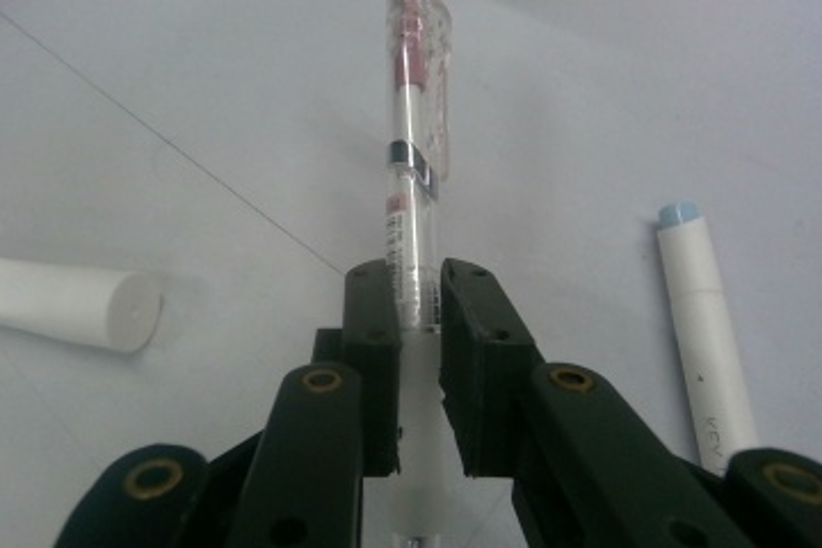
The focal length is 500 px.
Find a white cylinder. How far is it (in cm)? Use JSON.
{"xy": [35, 300], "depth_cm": 14.6}
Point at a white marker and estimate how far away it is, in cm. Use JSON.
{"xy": [706, 336], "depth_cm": 13.0}
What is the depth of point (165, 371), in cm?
15.6
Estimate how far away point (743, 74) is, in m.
0.168
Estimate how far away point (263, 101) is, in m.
0.191
